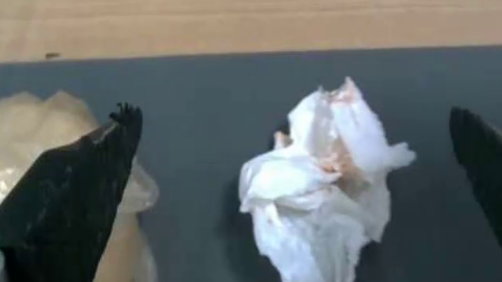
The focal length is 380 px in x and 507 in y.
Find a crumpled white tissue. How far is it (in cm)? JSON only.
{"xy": [321, 192], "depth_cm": 15.0}
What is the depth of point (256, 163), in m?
0.15
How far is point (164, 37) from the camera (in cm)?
22.3
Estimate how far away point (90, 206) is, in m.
0.09
